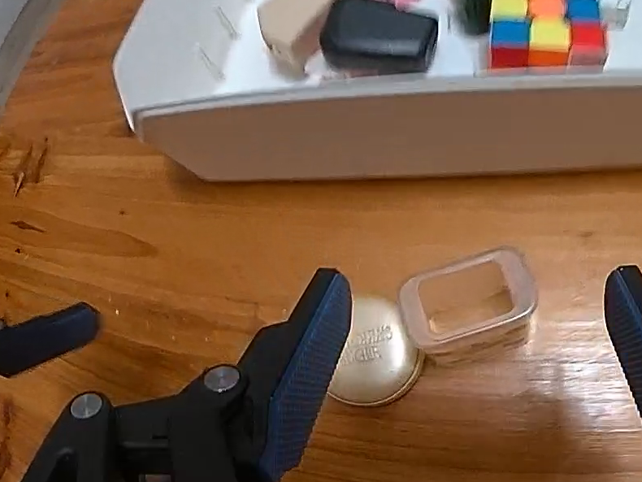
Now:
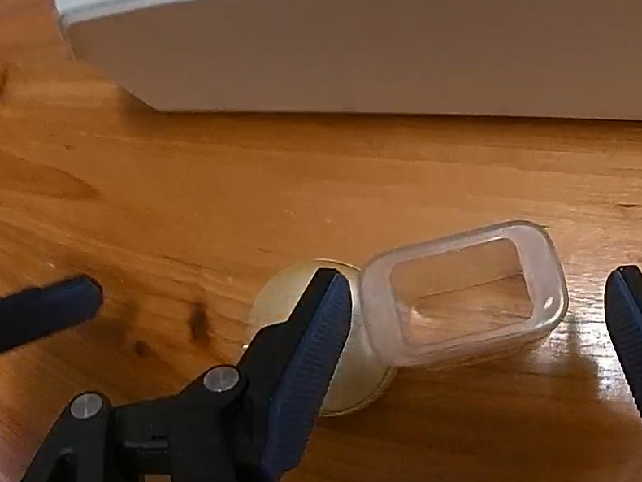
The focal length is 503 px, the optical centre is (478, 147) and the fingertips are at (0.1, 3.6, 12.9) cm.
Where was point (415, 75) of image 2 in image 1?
[420, 150]
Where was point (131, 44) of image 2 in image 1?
[193, 133]
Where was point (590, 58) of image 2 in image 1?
[548, 132]
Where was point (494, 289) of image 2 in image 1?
[488, 300]
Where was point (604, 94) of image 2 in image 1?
[563, 154]
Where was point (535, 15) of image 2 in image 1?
[503, 108]
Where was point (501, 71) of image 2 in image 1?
[484, 144]
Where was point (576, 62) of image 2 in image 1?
[538, 134]
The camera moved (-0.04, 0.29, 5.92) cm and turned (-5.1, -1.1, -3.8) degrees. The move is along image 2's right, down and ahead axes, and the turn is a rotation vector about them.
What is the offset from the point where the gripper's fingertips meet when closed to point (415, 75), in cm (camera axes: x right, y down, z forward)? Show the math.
Match in image 1: (420, 150)
Lens distortion: small
Corrected for the turn = (420, 150) rotated by (5.1, 1.1, 3.8) degrees = (431, 102)
Disparity in y = 102 - 75 = 27 px
Pixels from centre = 102 - 147 = -45 px
Depth = (focal length * move down - pixels from centre * move ahead) / disparity = (503 * 0.29 - (-45) * 5.92) / 27 = (145.87 - (-266.4)) / 27 = 412.27 / 27 = 15.3 cm
Right of the camera = (x - centre x) * depth / focal length = (415 - 478) * 15.3 / 503 = -1.9 cm
Down from the camera = (y - centre y) * depth / focal length = (75 - 147) * 15.3 / 503 = -2.2 cm
Offset = (right, down, depth) - fingertips = (-1.9, -2.2, 15.3) - (0.1, 3.6, 12.9) = (-2.0, -5.8, 2.4) cm
Would the fingertips close on that exact spot? no
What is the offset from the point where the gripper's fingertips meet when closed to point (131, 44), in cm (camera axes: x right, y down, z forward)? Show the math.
Match in image 1: (193, 133)
Lens distortion: too large to triangulate
Depth by eye: about 14.3 cm
Right of the camera: about -12.2 cm
Down from the camera: about -3.6 cm
Offset = (right, down, depth) - fingertips = (-12.2, -3.6, 14.3) - (0.1, 3.6, 12.9) = (-12.3, -7.2, 1.4) cm
Would the fingertips close on that exact spot? no
